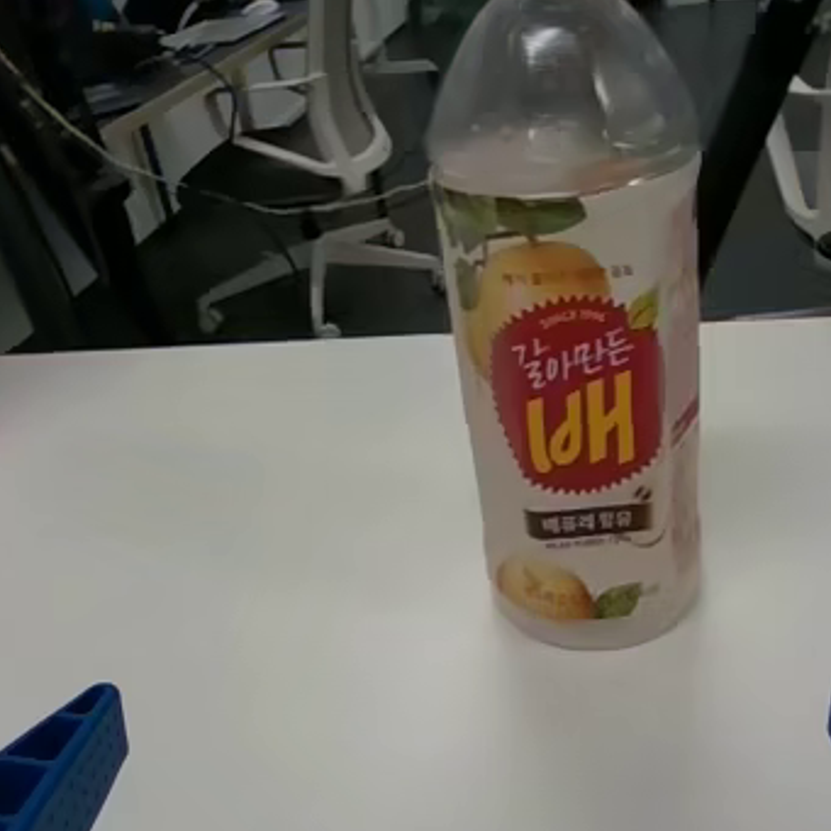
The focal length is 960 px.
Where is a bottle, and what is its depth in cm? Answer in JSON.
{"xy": [573, 283], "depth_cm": 22.8}
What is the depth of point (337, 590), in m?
0.32
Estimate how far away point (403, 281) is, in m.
2.71
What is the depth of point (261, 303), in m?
2.67
